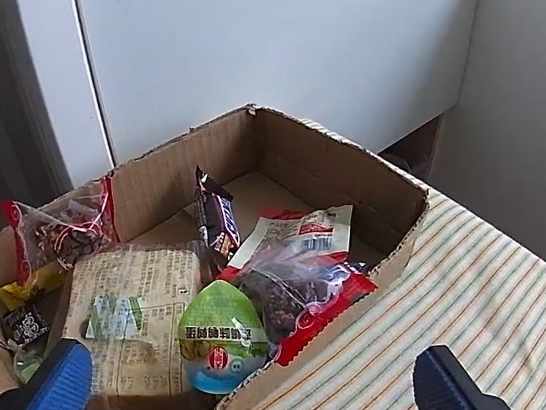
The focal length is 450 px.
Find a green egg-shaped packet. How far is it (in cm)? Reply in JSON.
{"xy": [223, 342], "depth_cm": 19.2}
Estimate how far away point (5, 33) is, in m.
0.296
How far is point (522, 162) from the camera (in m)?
0.660
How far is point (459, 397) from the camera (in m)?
0.085
